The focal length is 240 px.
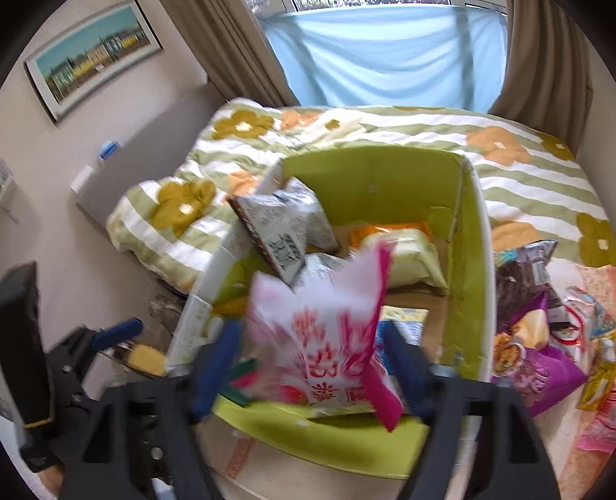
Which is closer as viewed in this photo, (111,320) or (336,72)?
(111,320)

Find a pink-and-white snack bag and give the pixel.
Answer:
(327,327)

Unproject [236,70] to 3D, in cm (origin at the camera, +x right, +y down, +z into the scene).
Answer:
(-40.7, -109.0, 95.9)

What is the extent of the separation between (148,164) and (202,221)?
46.9cm

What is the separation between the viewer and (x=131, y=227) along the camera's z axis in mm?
634

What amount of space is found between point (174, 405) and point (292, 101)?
1.455 meters

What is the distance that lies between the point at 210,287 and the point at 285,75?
1.365 m

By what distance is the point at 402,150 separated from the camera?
23.8cm

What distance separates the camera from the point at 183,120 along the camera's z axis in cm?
92.0

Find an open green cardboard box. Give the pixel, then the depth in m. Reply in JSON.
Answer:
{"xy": [366, 181], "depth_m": 0.288}

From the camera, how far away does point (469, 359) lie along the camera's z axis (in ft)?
0.406

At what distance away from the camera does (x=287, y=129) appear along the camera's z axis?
35.67 inches

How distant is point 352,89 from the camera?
1.009m

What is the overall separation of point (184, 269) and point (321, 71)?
1.210 metres

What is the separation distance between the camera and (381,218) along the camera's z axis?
1.049 feet

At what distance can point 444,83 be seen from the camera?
0.786 meters

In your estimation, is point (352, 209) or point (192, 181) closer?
point (352, 209)

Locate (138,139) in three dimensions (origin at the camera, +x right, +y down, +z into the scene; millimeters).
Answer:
(-756, -550, 746)

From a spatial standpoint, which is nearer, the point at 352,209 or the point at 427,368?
the point at 427,368
